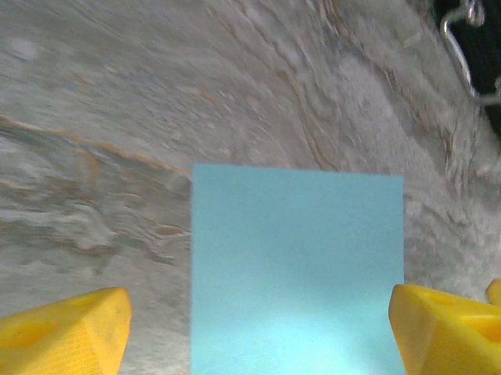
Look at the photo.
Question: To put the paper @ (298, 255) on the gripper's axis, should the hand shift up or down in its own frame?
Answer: down

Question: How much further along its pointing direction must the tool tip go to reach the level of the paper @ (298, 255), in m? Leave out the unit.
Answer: 0.110

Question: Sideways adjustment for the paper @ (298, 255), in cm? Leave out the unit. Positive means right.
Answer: 2.9

